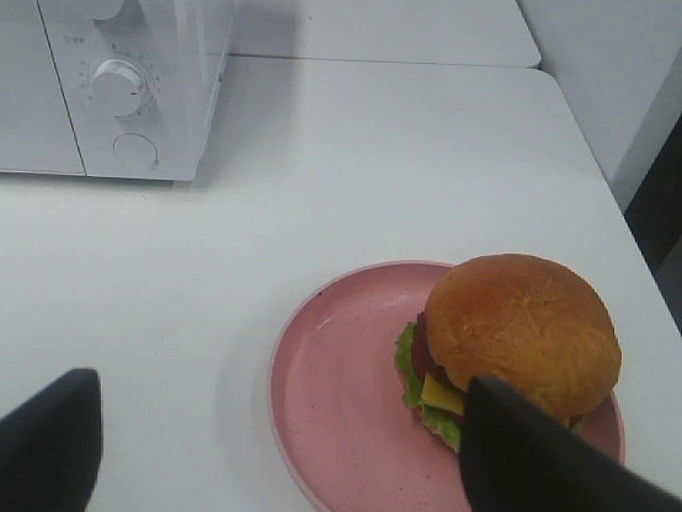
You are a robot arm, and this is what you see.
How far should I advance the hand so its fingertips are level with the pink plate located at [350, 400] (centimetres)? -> 22.0 centimetres
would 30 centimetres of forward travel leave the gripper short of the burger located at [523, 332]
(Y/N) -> N
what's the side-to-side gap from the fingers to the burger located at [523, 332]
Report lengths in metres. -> right by 0.120 metres
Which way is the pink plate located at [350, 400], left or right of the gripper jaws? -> right
